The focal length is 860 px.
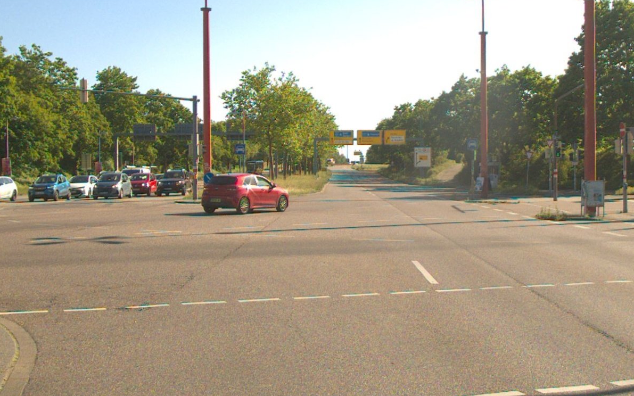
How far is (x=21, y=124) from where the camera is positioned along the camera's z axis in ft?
247

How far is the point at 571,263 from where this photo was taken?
1492 cm

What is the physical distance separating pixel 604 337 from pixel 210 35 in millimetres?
41655

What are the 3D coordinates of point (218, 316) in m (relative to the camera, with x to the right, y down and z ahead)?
(-1.10, 1.25, 9.65)

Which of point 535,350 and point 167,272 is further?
point 167,272

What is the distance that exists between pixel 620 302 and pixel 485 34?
151 ft

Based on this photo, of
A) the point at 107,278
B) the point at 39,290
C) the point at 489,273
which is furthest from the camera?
the point at 489,273

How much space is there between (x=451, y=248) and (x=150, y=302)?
342 inches

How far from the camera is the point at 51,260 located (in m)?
15.3

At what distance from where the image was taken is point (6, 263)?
14706 mm

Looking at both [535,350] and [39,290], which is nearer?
[535,350]

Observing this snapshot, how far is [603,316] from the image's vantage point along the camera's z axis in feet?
31.4

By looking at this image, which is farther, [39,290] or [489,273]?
[489,273]

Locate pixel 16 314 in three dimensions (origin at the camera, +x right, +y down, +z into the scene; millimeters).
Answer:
(-3366, 1236, 9750)

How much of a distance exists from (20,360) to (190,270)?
6266mm

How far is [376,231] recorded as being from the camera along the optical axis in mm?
22473

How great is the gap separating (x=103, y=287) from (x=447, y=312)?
4.84 metres

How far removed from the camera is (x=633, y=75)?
63.8m

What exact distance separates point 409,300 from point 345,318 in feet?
5.03

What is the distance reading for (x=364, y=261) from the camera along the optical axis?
15.2 metres

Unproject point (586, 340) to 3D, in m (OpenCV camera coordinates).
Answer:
(2.57, 1.30, 8.20)

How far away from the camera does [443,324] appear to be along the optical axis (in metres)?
9.02

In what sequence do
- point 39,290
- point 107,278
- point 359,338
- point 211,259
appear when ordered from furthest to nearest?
point 211,259
point 107,278
point 39,290
point 359,338
